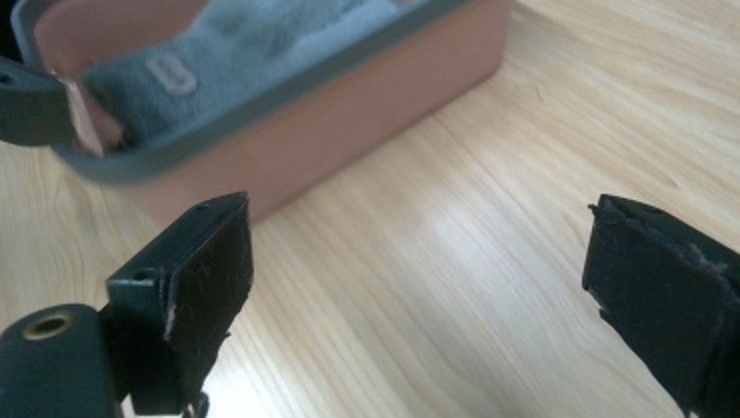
Along the viewing direction, how far away is the point at (165,339), in centimeters? Digits only.
6.4
Can you tell me whether the point at (475,133) or the point at (291,301) is closer to the camera?
point at (291,301)
Estimate the distance between the camera and the point at (103,201). Give it in centimeters. Digits only.
27.8
does the point at (559,53) sit further than 60 cm away from the lens
No
Find the depth of the point at (385,79). Give it in centimeters. Digits only.
22.9
Looking at this photo, what's the depth of the point at (645,43), in centimeters? Digits only.
29.2
How much is the distance from the point at (559,53) to the point at (165,339), in centimeters? Digits only.
31.1
what is distance between the point at (645,43) and the point at (291,301)
Give it in centimeters. Digits only.
28.8
